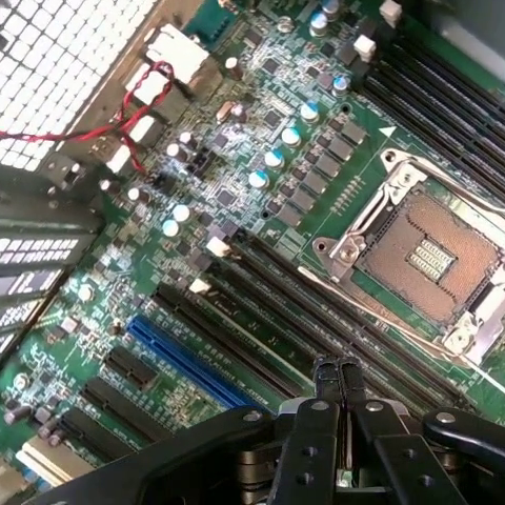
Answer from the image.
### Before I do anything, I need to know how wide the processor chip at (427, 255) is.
Just about 2.3 inches.

